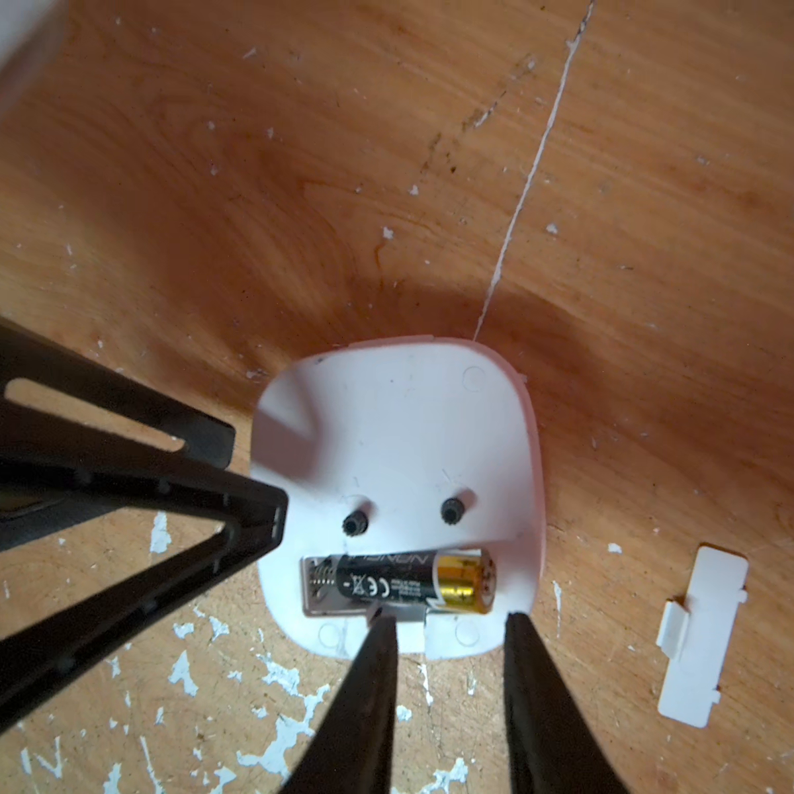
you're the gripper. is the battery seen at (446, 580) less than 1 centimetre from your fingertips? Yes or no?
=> No
